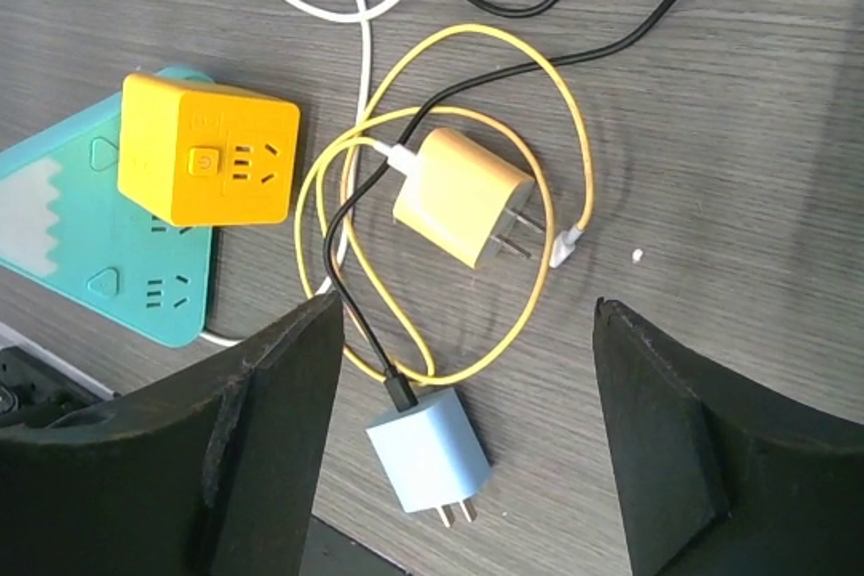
1. What is the remaining forward travel for the fingers to reach the yellow plug near column 463, row 195? A rough figure will do.
0.09 m
2. Give the horizontal offset in the image from the fingertips to the yellow socket cube near column 208, row 150. A rough figure will do.
0.12 m left
3. In gripper-forward terms, how far away is the yellow socket cube near column 208, row 150 from the tips? A rough figure will do.
0.12 m
4. Hey, is the hand aimed at the yellow plug near column 463, row 195 to within about 0.03 m? (Y/N)
N
